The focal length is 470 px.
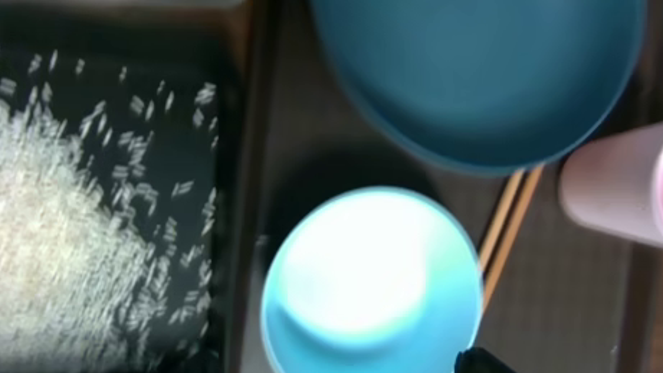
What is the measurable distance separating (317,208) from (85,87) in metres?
0.139

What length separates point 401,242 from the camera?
0.284 metres

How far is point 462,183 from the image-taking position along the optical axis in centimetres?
30.1

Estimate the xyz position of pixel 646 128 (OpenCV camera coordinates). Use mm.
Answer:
(180, -33, 264)

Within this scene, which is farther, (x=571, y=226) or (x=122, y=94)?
(x=571, y=226)

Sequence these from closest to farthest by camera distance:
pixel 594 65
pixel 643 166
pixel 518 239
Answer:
pixel 643 166 < pixel 594 65 < pixel 518 239

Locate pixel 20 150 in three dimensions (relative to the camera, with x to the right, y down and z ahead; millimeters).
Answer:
(-157, -18, 237)

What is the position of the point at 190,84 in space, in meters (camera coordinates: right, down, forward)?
(-0.077, -0.055, 0.258)

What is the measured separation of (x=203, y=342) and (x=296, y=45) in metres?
0.177

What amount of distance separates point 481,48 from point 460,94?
33mm

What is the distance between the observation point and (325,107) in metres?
0.278

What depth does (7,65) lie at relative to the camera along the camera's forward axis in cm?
23.6

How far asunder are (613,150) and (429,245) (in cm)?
12.4

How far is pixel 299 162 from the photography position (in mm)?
274

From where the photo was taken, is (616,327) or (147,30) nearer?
(147,30)

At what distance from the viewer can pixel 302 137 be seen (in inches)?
10.82

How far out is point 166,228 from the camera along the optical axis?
255 millimetres

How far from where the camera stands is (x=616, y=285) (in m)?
0.332

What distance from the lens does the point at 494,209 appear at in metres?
0.307

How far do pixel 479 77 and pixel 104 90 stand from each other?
0.724 ft

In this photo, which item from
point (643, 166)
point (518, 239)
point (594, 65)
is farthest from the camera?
point (518, 239)

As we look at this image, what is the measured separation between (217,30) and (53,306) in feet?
0.558
